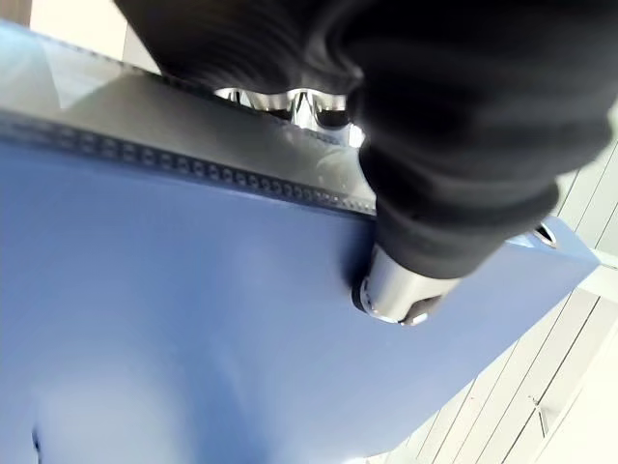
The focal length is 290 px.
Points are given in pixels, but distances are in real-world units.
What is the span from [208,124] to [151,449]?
0.506 ft

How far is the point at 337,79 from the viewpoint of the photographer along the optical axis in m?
0.077

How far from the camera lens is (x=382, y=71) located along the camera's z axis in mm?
53

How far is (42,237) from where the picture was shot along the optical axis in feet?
0.238

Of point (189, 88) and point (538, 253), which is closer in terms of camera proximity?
point (189, 88)

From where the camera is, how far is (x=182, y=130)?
8.4 cm

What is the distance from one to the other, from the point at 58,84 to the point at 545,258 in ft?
0.654

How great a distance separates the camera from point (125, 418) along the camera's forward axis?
13.3 centimetres

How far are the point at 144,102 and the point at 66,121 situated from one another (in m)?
0.022

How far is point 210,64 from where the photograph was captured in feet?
0.242

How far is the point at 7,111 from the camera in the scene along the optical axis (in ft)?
0.202

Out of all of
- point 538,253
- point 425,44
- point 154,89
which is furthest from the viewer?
point 538,253

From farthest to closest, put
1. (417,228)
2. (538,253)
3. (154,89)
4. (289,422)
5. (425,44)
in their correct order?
(289,422)
(538,253)
(154,89)
(417,228)
(425,44)

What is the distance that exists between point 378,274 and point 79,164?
0.266 feet

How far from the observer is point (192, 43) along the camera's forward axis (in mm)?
67

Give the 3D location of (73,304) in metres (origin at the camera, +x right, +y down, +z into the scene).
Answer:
(-0.072, 0.019, 0.087)

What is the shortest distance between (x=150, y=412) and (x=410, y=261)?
0.139m

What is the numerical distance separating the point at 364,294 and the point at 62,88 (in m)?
0.104

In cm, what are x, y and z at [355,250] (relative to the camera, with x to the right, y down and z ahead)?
(1.3, 0.3, 9.9)

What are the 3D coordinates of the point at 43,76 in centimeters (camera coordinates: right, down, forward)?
(-6.9, -4.1, 7.3)

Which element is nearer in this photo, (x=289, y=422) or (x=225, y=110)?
(x=225, y=110)

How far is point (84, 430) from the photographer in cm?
12.8

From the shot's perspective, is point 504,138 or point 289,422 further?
point 289,422
